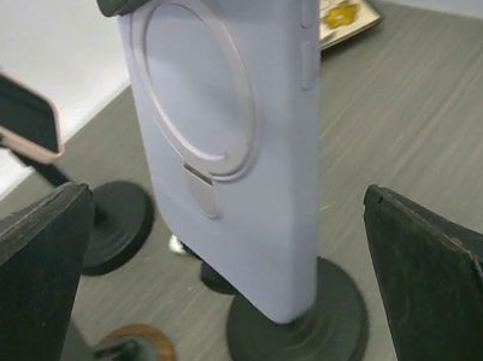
[INFO] fingertips to the black phone stand at (124,209) along approach axis: 18.0 cm
[INFO] sideways offset of the white folding stand at (221,49) from fingertips: 0.1 cm left
[INFO] the black phone stand at (124,209) left-right offset: 11.6 cm left
